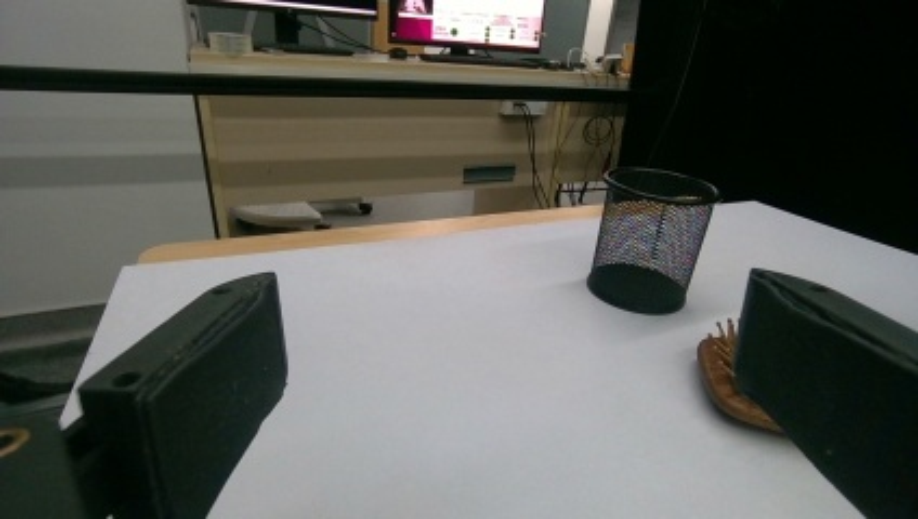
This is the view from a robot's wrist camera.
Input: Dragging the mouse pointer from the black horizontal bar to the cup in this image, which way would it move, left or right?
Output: right
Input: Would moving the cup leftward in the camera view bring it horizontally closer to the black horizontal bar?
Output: yes
